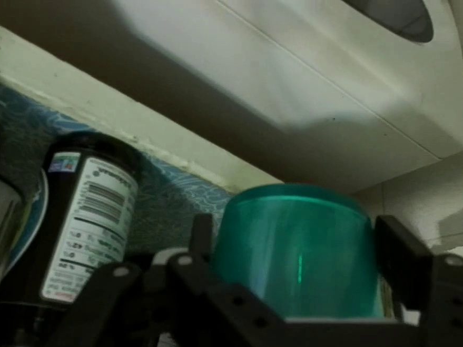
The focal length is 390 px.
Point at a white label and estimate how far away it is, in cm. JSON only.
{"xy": [94, 233], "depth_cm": 16.0}
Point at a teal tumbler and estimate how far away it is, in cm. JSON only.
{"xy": [295, 238], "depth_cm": 14.7}
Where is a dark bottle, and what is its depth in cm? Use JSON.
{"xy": [91, 162], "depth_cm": 17.0}
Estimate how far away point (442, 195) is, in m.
0.39
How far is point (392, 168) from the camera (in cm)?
35.4
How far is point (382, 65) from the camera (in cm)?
26.0
